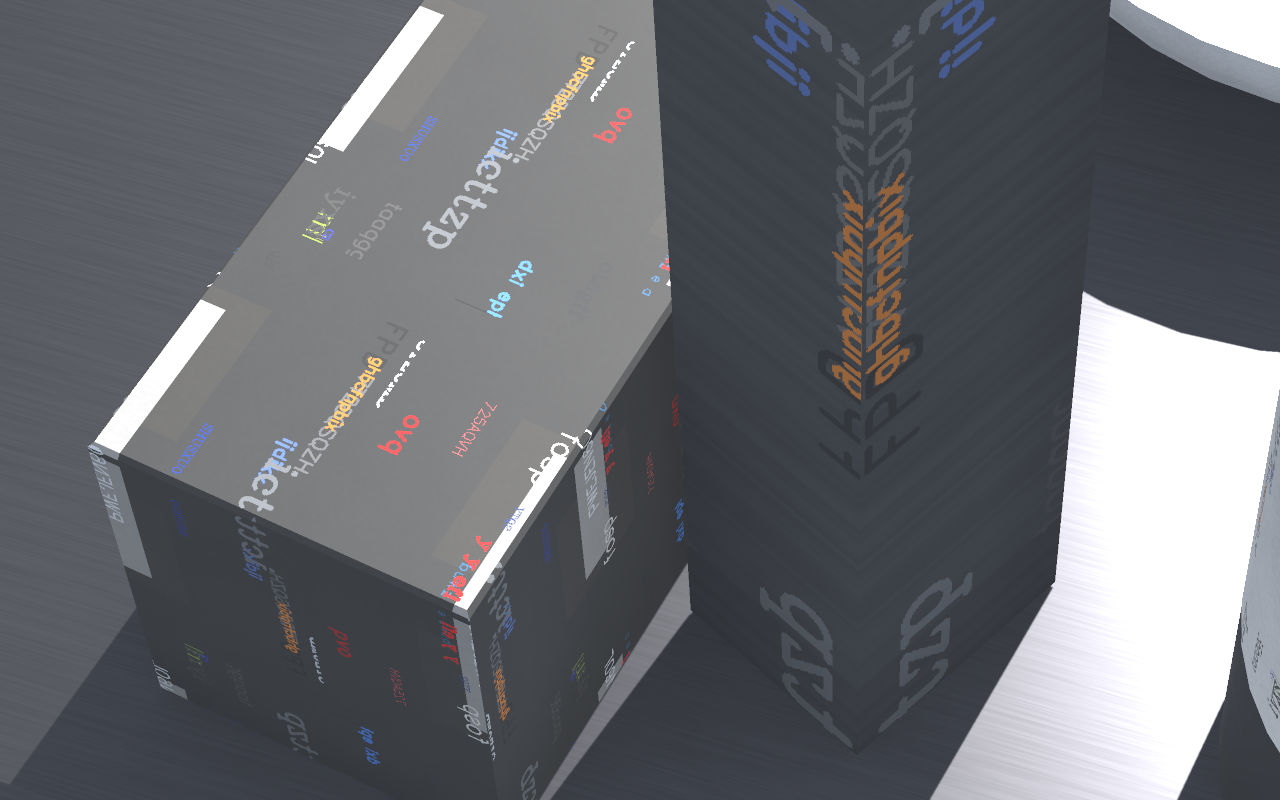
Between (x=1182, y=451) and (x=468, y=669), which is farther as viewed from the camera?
(x=1182, y=451)

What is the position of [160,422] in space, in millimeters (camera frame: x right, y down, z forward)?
(-70, 3, 529)

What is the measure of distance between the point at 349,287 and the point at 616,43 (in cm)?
6.1

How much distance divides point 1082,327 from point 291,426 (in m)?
0.158

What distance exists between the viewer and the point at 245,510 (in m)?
0.519

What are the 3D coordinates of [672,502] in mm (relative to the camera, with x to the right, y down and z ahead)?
(5, 16, 574)

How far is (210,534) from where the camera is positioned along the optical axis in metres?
0.530

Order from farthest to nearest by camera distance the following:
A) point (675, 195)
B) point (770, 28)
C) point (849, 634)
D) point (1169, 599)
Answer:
point (1169, 599) → point (849, 634) → point (675, 195) → point (770, 28)

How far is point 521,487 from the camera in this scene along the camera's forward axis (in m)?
0.520

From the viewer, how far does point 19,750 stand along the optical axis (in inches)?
22.86

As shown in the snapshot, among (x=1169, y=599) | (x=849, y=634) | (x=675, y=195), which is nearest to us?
(x=675, y=195)

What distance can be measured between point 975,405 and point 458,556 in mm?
78

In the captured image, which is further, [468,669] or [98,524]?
[98,524]

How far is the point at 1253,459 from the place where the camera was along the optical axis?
60.2cm

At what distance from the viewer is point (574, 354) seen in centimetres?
53.3

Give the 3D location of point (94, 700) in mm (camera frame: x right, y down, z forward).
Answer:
(-89, 49, 585)

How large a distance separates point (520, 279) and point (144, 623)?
0.279ft

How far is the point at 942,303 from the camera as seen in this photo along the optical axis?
49.1cm

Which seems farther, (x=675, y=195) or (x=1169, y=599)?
(x=1169, y=599)

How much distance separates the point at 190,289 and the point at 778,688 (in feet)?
0.430

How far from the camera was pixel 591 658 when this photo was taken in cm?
56.7

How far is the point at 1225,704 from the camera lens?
0.562 metres

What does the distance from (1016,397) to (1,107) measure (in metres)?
0.221
